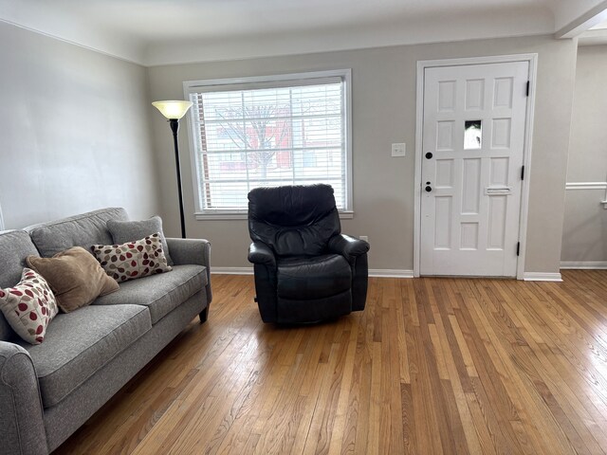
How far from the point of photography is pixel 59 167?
2955 millimetres

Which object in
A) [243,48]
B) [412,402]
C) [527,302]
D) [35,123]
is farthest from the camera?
[243,48]

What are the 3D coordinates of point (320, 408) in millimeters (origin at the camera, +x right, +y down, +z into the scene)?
(84, 915, 2006)

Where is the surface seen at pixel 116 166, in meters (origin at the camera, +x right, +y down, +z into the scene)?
(-1.70, -0.56, 3.60)

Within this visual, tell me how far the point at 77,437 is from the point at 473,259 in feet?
11.3

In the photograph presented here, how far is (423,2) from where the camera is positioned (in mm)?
3086

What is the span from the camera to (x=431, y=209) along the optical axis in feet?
12.5

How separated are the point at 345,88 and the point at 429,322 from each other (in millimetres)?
2252

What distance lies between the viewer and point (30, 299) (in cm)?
185

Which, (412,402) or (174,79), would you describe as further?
(174,79)

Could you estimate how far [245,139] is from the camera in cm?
406

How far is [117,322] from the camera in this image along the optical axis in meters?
2.00

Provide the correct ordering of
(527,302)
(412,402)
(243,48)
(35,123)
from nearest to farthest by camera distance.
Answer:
(412,402) < (35,123) < (527,302) < (243,48)

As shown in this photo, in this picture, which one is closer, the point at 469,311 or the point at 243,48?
the point at 469,311

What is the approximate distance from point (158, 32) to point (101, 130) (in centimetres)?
107

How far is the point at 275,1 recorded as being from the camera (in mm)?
3020

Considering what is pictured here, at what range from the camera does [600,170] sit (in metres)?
4.00

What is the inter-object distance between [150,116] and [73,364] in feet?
10.1

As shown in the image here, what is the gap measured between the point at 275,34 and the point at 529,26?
7.29 ft

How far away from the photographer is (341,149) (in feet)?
12.8

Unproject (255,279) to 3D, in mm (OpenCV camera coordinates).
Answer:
(-347, 374, 2867)

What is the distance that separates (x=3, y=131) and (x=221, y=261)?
7.49ft
